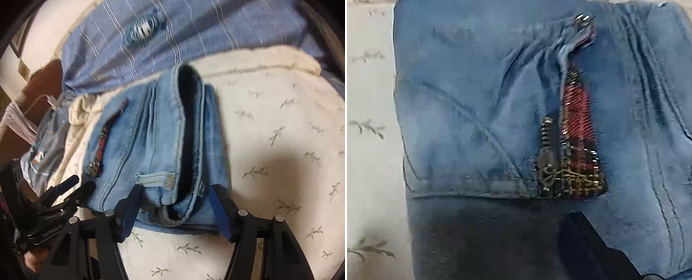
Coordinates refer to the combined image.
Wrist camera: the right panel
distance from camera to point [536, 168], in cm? About 12.5 cm from the camera.
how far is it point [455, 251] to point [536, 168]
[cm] I'd say 4.3 cm.
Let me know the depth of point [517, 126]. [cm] It's roughly 13.7 cm from the lens.
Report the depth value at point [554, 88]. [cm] Roughly 14.7 cm.
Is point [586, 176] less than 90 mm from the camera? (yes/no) No
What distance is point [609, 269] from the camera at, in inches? Approximately 3.3 in.
